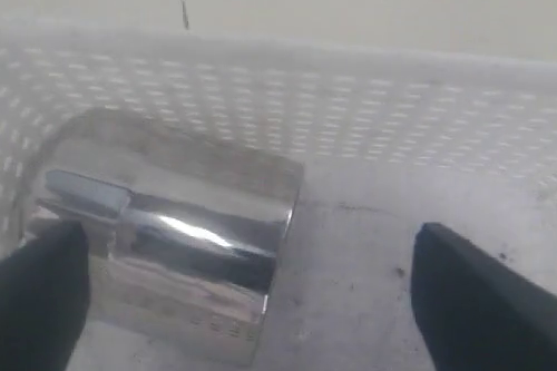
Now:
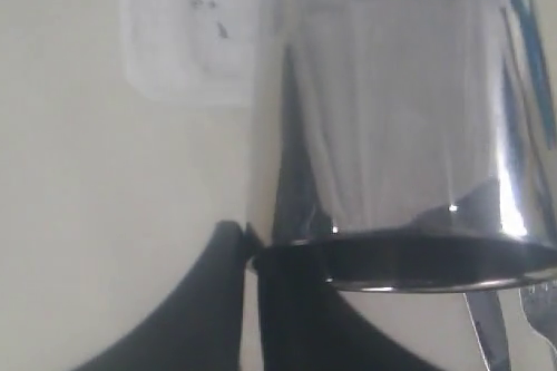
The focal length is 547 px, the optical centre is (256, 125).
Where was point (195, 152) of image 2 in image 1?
out of view
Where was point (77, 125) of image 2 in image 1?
out of view
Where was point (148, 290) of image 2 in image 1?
out of view
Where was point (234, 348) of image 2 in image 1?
on the gripper
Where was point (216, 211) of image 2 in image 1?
out of view
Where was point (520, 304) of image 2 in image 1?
out of view
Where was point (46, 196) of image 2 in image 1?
out of view
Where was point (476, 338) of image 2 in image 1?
out of view
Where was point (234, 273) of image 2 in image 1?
on the gripper
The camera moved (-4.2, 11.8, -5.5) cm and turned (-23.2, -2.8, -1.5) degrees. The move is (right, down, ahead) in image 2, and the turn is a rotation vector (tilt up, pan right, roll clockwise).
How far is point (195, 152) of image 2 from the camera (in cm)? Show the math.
Match in image 1: out of view, so can't triangulate
Depth ≈ 32.0 cm
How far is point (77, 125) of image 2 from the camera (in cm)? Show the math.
Match in image 1: out of view, so can't triangulate
Depth ≈ 32.6 cm
